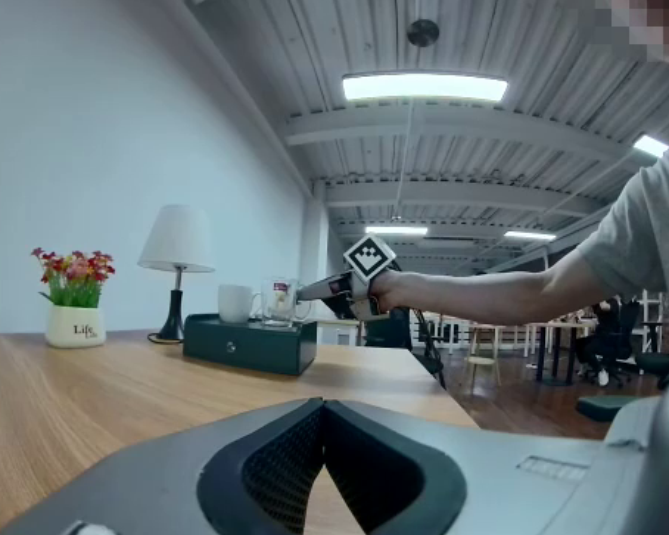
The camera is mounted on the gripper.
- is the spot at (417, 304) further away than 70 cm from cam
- no
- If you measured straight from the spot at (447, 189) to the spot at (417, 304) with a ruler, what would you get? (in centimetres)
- 282.3 cm
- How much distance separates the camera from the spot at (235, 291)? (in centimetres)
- 41.8 cm
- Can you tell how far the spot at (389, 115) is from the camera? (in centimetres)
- 171.1 cm
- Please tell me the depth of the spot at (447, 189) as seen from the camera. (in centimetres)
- 261.4 cm
